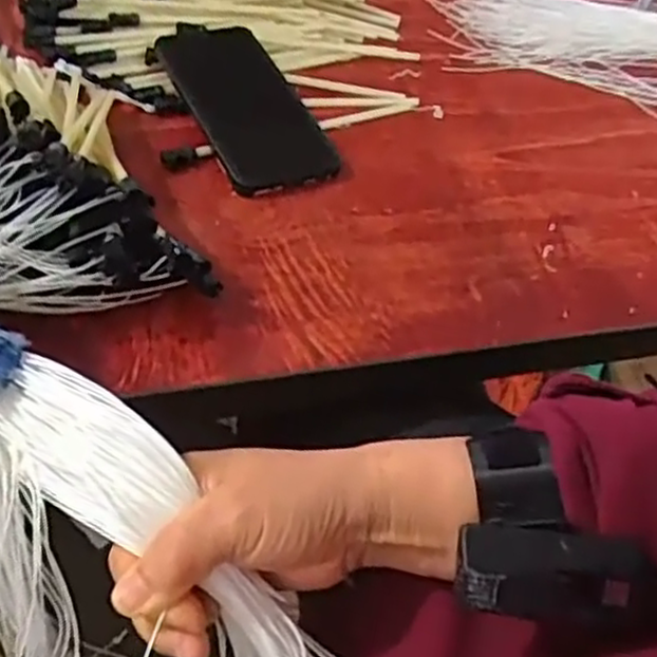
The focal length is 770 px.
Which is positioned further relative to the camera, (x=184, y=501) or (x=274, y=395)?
(x=274, y=395)

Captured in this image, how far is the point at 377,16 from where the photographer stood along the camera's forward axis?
671mm

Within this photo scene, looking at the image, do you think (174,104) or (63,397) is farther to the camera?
(174,104)

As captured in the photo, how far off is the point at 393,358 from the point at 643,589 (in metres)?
0.16

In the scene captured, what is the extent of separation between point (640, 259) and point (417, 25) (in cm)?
30.5

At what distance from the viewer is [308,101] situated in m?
0.57

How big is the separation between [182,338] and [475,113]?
0.31m

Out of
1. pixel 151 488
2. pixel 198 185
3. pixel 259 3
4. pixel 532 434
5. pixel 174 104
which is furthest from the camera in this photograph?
pixel 259 3

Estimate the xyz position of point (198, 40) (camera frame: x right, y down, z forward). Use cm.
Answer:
(-9.5, -21.1, 55.5)

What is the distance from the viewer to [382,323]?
0.43 meters

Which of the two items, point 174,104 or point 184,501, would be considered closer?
point 184,501

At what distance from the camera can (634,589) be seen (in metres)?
0.30

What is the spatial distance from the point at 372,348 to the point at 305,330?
38mm

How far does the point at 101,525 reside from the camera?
0.32m

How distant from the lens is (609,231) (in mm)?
506

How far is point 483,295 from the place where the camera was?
0.45 m

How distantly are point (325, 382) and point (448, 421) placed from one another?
3.18 inches

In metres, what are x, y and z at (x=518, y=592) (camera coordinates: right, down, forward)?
(0.071, 0.099, 0.297)

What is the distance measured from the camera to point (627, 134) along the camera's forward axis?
0.59m

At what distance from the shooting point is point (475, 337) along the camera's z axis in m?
0.43

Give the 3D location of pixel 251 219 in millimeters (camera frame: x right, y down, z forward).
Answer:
(-48, -69, 481)

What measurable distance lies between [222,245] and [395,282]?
4.17 inches

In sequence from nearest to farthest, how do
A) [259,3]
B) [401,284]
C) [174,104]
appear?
[401,284] → [174,104] → [259,3]
